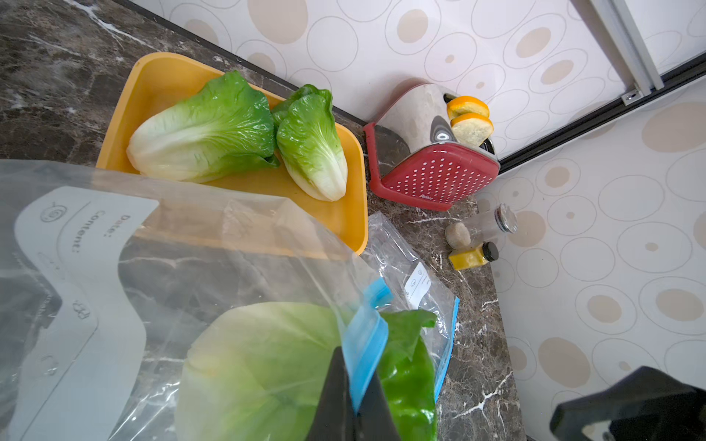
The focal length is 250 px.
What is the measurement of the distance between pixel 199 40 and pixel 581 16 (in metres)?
0.71

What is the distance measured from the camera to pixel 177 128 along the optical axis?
0.30m

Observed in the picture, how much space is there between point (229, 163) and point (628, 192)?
33.96 inches

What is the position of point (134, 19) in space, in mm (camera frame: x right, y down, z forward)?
(-347, -304, 397)

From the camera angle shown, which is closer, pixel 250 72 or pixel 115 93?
pixel 115 93

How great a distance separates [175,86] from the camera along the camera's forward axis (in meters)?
0.37

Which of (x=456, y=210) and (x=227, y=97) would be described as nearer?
(x=227, y=97)

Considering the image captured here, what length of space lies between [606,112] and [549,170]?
169 mm

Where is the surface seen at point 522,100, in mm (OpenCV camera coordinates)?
(436, -283, 623)

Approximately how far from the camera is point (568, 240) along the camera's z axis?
0.66 metres

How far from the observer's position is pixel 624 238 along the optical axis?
1.887 ft

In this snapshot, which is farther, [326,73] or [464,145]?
[326,73]

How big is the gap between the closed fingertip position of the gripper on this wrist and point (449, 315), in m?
0.56

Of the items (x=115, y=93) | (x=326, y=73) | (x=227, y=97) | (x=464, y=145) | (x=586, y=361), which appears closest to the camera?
(x=227, y=97)

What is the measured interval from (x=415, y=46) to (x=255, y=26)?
316 mm

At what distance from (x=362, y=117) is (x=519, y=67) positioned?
36.6cm

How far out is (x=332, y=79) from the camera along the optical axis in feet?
1.85

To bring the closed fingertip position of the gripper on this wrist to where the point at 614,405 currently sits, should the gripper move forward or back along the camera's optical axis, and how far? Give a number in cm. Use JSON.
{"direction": "forward", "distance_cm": 3.0}

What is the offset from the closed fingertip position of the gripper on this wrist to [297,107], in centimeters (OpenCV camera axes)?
(-7.3, -19.7, 24.7)

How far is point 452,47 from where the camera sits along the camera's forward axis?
50.8cm

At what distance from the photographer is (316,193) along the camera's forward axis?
44.6 centimetres

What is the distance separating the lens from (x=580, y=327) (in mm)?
609

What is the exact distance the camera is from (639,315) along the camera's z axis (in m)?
0.53

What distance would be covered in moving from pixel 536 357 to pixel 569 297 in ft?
0.58

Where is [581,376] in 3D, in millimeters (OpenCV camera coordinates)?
(555, 350, 590)

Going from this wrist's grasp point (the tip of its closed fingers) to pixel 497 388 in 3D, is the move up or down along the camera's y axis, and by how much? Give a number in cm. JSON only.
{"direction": "down", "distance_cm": 33.2}

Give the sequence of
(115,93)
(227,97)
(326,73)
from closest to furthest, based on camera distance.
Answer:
(227,97)
(115,93)
(326,73)
